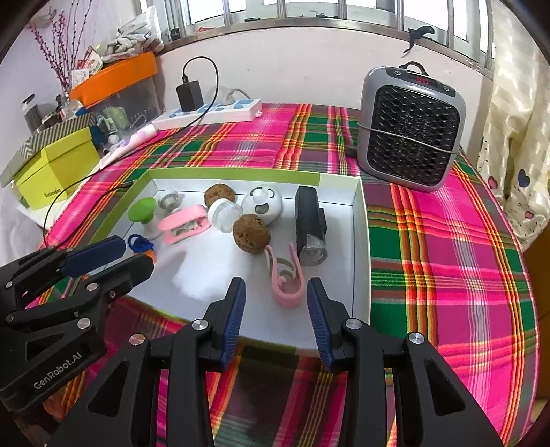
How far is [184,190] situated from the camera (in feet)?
0.76

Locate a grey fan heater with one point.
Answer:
(409, 126)

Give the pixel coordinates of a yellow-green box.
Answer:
(54,167)

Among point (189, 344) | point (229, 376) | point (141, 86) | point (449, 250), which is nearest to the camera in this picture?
point (189, 344)

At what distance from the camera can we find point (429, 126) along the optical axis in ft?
0.50

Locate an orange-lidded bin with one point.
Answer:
(115, 78)

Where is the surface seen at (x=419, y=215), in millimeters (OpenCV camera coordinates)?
(149, -9, 186)

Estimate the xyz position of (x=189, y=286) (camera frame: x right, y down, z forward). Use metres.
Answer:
(-0.068, 0.050, 0.157)

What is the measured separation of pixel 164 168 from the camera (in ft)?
0.70

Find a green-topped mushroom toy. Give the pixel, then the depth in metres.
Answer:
[143, 212], 0.176 metres

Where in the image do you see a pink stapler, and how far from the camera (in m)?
(185,223), 0.181 m

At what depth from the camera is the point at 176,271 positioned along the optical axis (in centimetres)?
16.7

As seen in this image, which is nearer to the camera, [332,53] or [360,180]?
[360,180]

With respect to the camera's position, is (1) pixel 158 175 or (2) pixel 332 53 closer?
(1) pixel 158 175

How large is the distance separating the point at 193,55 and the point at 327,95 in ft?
1.24

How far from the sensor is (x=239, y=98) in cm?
41.4

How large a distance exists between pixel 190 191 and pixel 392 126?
22.8 cm

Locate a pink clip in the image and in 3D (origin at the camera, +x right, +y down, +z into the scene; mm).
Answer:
(286, 280), at (8, 39, 144)

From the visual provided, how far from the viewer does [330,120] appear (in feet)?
1.18

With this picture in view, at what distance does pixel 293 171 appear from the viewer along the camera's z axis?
0.621 feet

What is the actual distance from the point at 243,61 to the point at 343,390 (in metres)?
0.61

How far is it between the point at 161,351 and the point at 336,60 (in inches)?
21.96

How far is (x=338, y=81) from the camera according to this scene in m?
0.41
